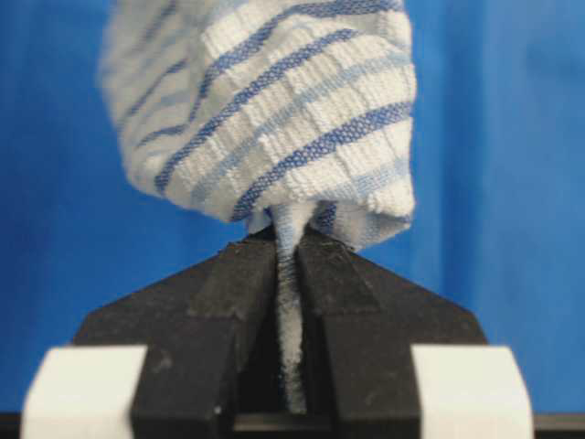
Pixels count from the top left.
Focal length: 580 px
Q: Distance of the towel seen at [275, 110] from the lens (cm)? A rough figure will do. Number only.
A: 12
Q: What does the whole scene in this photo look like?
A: A white cloth with dark and light blue stripes bunches up above two black gripper fingers. Each finger has a white patch near the bottom of the view. The background is a plain, bright blue.
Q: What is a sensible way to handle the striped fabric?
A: Pinch it firmly and lift slowly
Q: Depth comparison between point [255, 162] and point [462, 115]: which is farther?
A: point [462, 115]
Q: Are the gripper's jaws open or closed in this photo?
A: Closed on the cloth
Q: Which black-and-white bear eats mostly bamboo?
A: The giant panda
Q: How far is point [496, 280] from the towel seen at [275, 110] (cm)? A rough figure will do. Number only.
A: 29
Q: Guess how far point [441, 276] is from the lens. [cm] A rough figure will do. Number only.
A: 37
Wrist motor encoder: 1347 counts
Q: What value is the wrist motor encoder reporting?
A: 1347 counts
